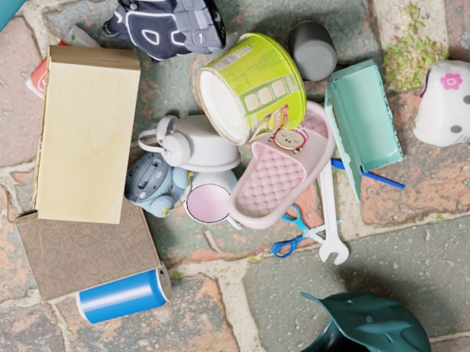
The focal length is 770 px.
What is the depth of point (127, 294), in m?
1.243
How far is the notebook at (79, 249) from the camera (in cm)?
123.6
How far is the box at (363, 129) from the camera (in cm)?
111.8
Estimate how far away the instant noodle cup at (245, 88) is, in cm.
105.6
